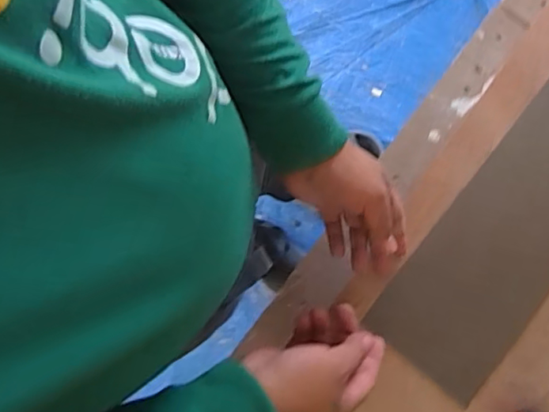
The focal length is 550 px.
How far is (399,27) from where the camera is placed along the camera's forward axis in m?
1.37

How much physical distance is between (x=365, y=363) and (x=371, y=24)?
108.2 cm

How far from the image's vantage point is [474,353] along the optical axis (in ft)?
1.71

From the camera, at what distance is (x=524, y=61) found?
1.770 feet

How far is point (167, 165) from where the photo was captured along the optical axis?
0.987 ft

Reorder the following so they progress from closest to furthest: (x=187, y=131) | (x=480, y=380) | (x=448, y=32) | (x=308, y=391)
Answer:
(x=187, y=131) < (x=308, y=391) < (x=480, y=380) < (x=448, y=32)

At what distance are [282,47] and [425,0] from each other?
1100mm

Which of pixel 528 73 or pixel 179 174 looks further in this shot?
pixel 528 73

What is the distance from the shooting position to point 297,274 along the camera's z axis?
22.72 inches

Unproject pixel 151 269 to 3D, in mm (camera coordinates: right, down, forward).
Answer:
(-61, 31, 301)

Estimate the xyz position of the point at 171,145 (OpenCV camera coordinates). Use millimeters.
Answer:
(-53, -33, 302)

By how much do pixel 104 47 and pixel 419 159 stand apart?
36.8cm

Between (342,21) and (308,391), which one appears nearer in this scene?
(308,391)

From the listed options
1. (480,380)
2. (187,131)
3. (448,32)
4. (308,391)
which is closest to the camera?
(187,131)

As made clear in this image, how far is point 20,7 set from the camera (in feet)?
0.68

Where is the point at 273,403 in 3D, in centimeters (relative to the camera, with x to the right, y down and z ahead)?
(0.2, 14.7, 43.3)

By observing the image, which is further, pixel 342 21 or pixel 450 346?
pixel 342 21

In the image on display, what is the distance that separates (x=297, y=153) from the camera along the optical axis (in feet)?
1.48

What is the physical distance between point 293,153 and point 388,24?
1.05 m

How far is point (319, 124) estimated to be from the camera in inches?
17.44

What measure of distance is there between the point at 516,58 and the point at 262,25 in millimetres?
309

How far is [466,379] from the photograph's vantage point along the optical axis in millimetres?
518

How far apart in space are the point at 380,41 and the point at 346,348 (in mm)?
1076
